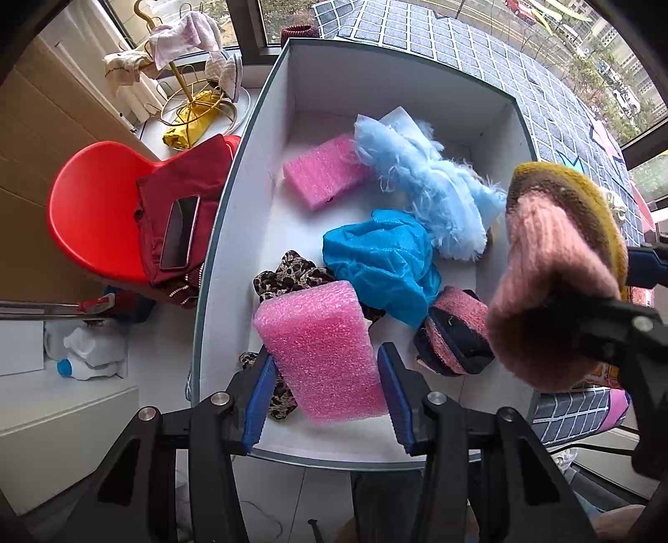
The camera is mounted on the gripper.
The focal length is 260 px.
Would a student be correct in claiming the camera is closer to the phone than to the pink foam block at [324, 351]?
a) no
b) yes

a) no

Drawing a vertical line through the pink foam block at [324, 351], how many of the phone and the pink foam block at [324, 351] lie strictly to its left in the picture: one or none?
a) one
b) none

a) one

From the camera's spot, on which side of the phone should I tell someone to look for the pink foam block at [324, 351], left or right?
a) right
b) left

a) right

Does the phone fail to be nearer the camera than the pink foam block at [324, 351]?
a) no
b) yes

b) yes

